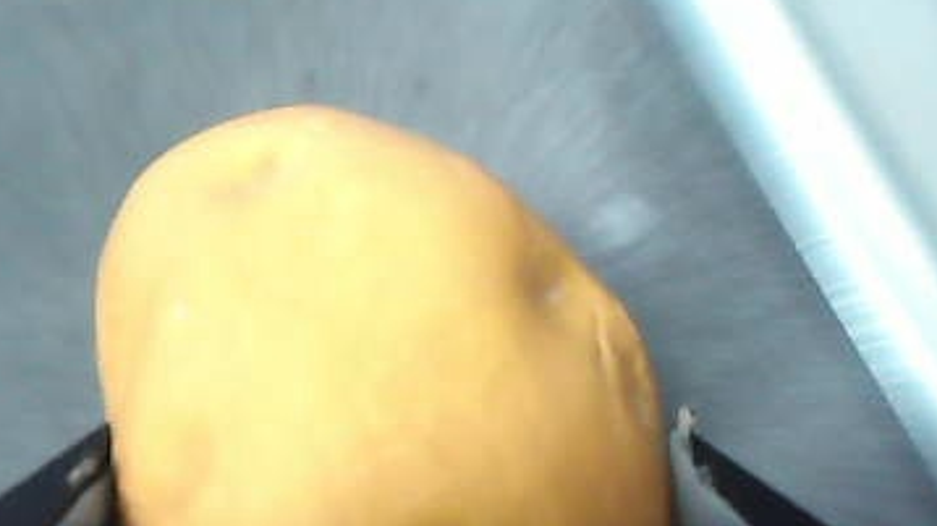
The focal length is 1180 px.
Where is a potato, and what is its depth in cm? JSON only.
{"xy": [386, 412], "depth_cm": 10.2}
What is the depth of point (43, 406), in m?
0.183
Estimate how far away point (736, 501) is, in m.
0.112
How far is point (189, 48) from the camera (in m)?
0.207
